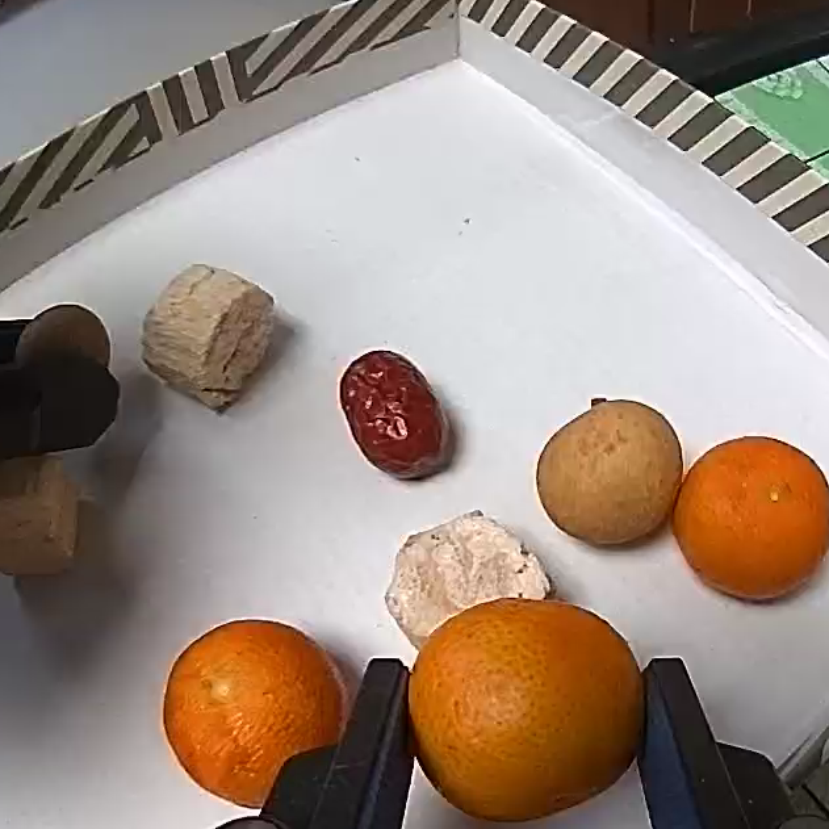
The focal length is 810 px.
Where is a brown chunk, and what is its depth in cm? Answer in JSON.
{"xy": [13, 516], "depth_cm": 14.2}
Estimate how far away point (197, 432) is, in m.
0.176
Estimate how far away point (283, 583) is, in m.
0.157
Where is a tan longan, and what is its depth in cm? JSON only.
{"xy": [607, 468], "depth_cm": 14.5}
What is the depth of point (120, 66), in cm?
196.1
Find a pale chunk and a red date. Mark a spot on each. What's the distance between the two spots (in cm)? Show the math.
Pale chunk: at (467, 573), depth: about 14.2 cm
Red date: at (394, 415), depth: about 16.1 cm
Difference in the image plane: about 3.3 cm
Depth difference = 16.1 - 14.2 = 1.9 cm
Total distance = sqrt(difference in the image plane^2 + depth difference^2) = sqrt(3.3^2 + 1.9^2) = 3.8 cm
